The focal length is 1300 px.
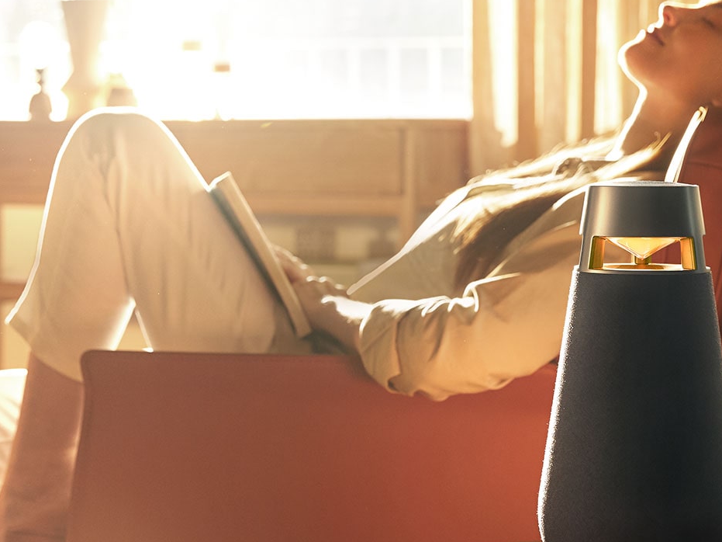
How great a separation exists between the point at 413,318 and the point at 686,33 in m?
0.60

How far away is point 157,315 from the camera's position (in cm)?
150

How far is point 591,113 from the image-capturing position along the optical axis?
325 centimetres

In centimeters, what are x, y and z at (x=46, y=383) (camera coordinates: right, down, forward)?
(-36, 13, 146)

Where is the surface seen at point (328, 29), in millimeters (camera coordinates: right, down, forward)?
(-102, -749, 4045)

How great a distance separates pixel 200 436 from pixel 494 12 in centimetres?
224

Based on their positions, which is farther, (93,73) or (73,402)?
(93,73)

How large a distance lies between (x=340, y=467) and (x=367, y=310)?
29 centimetres

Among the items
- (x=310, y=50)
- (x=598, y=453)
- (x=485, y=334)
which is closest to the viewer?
(x=598, y=453)

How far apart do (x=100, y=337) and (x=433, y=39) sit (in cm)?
269

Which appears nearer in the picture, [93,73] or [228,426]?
[228,426]

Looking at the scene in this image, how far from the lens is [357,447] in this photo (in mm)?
1310

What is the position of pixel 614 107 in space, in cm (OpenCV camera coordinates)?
(62, -40, 320)

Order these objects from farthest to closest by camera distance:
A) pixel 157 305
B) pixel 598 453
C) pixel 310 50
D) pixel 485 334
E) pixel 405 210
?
pixel 310 50
pixel 405 210
pixel 157 305
pixel 485 334
pixel 598 453

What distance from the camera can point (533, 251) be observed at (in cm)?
130

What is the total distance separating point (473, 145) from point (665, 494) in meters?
2.51

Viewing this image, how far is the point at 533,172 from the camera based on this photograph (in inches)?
74.3

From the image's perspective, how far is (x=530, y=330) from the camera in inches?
49.9

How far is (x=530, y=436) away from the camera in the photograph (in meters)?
1.31

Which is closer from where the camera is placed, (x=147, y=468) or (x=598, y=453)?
(x=598, y=453)

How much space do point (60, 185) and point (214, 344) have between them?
255 millimetres

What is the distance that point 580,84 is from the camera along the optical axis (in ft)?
10.6

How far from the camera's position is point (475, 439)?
4.29 ft
